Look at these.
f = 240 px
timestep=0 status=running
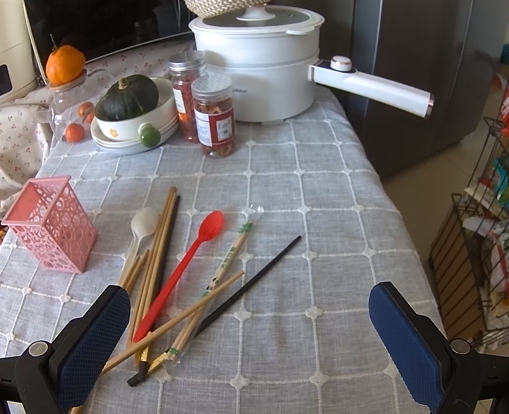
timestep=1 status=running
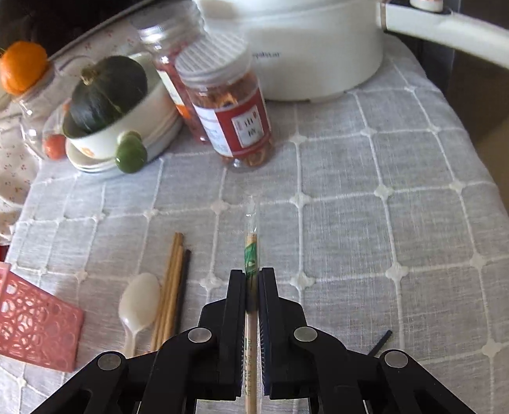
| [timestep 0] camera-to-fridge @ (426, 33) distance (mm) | 491 |
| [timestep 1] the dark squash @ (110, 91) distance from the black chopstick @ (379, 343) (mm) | 328 |
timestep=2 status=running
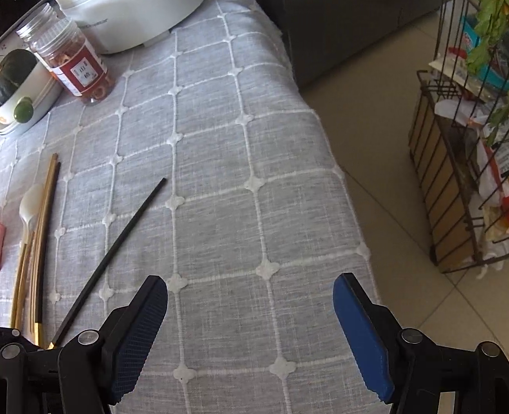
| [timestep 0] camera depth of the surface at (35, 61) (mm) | 496 |
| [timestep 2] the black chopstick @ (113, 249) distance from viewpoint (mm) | 230 |
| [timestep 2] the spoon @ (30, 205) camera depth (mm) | 267 |
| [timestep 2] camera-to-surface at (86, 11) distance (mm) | 261 |
